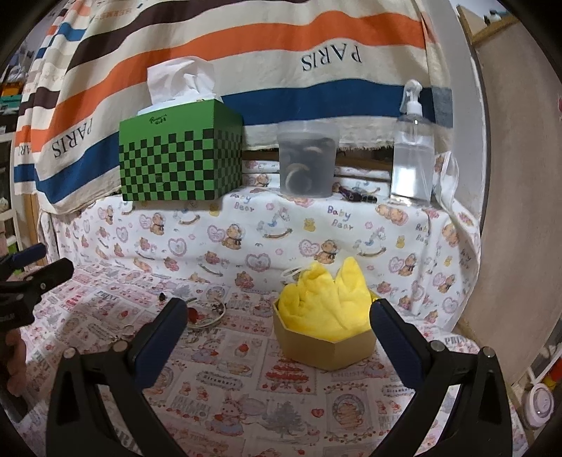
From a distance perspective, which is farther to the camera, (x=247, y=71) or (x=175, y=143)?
(x=247, y=71)

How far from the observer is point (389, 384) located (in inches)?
6.00

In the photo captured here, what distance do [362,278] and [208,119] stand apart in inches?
10.83

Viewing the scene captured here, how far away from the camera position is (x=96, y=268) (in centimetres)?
33.7

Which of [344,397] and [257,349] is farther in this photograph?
[257,349]

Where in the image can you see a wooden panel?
(519, 210)

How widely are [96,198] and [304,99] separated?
44.6 centimetres

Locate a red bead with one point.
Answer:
(192,315)

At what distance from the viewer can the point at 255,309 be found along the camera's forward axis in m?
0.278

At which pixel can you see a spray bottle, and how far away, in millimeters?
[413, 150], 268 millimeters

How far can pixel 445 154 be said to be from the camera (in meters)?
0.246

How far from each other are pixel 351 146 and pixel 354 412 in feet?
1.159

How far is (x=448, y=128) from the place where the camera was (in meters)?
0.223

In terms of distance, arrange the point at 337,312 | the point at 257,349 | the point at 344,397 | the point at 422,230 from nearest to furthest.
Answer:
the point at 344,397, the point at 257,349, the point at 337,312, the point at 422,230

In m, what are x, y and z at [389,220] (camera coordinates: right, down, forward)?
(0.146, -0.021, 0.259)

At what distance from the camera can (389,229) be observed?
26.1 cm

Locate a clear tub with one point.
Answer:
(307, 160)

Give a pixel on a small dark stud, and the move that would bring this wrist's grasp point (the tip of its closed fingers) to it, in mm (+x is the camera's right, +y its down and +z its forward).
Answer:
(162, 297), offset (-175, 53, 146)

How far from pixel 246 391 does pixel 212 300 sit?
15.9cm

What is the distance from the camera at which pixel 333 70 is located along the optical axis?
0.259 metres

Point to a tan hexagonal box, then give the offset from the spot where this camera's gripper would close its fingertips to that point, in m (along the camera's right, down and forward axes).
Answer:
[324,346], offset (0.039, 0.059, 0.040)

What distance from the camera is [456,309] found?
0.875 feet

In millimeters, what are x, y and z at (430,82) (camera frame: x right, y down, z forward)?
(230, -235, 201)
